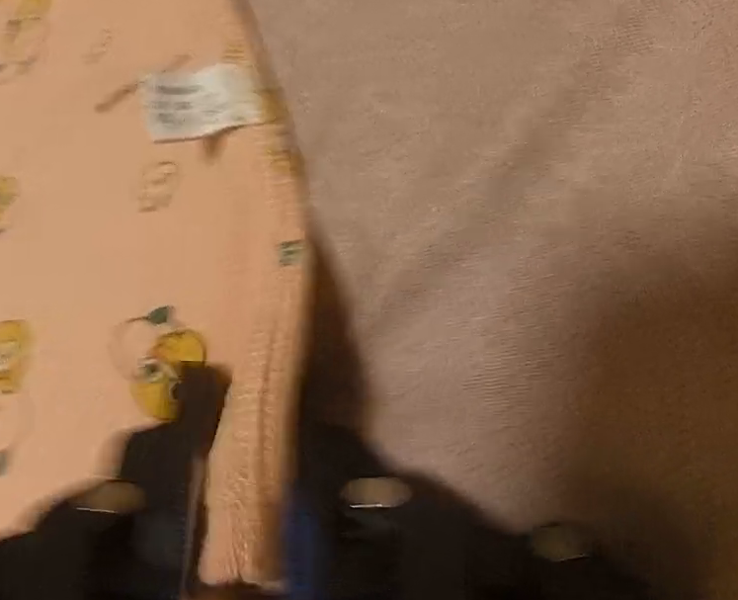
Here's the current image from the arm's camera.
What's farther from the viewpoint: the spot at (436, 569) or the spot at (304, 121)?
The spot at (304, 121).
Can you tell how far the spot at (48, 85) is from the camera? Measure in cm.
18.1 centimeters.
What's the straight distance from the spot at (165, 281) over to the spot at (304, 121)? Measure in cm.
4.5 centimeters.
How far is the spot at (245, 444) away from the spot at (48, 85)? Measure in cm.
15.9 centimeters.
Which is nearer to the camera, would you say: the spot at (526, 216) or the spot at (165, 281)?
The spot at (526, 216).
is the spot at (41, 448) more distant from the lens than the spot at (245, 444)
Yes.
Between the spot at (41, 448) and the spot at (526, 216), what's the distance? Measure in cm.
12.2 centimeters.
